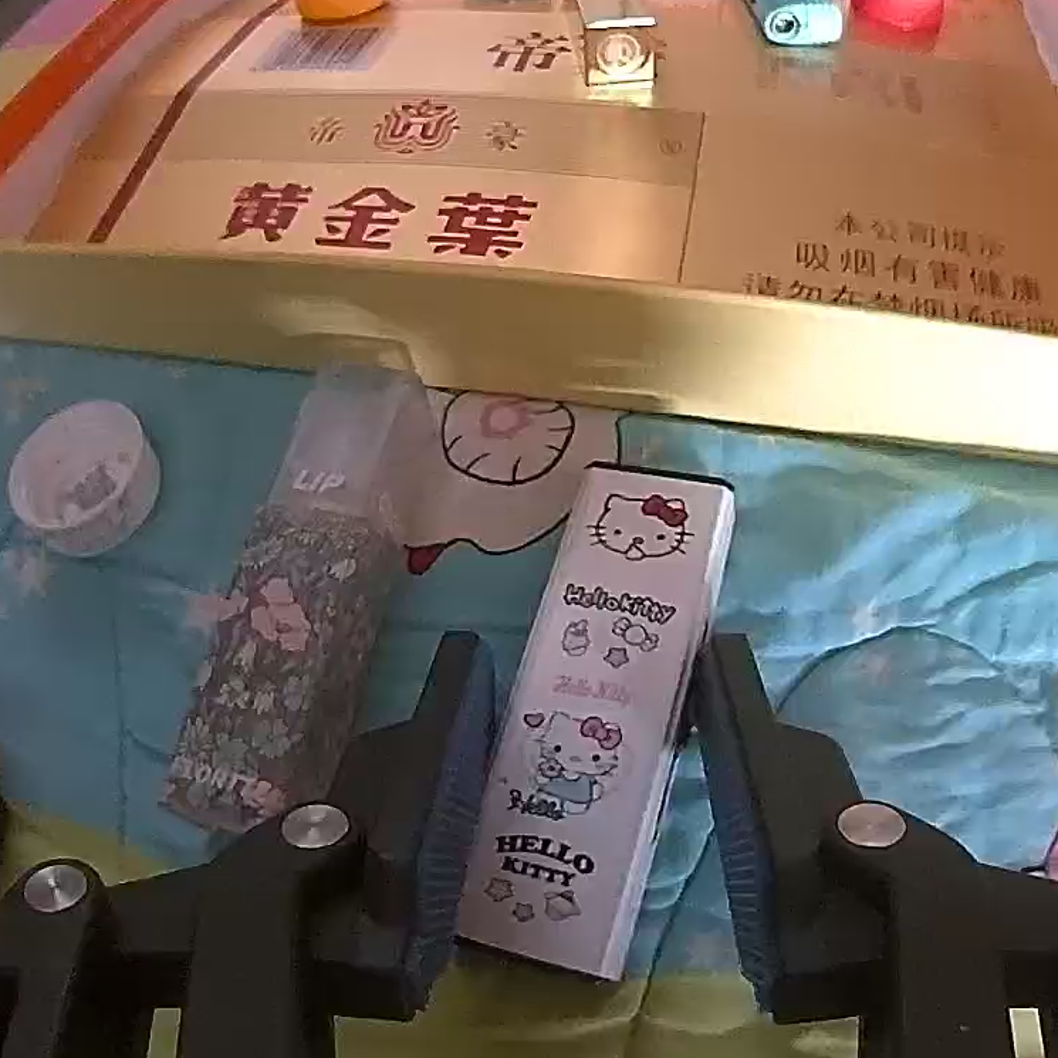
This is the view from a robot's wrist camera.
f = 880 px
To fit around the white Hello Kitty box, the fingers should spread 2.5 cm.
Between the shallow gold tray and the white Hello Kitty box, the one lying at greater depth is the shallow gold tray.
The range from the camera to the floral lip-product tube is 11.8 cm.
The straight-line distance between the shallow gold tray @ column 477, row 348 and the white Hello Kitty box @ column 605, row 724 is 7.0 cm.
